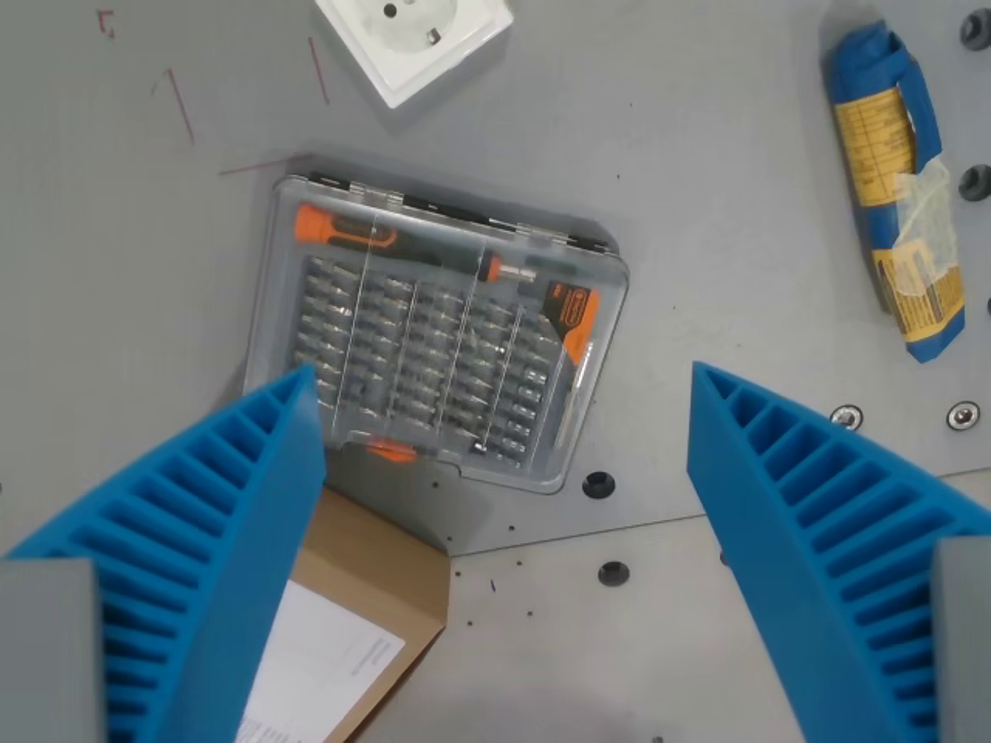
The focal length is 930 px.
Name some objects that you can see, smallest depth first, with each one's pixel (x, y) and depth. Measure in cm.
blue and yellow package: [889, 130], 40.7 cm
clear plastic screwdriver set: [476, 344], 45.7 cm
cardboard box: [350, 556], 47.2 cm

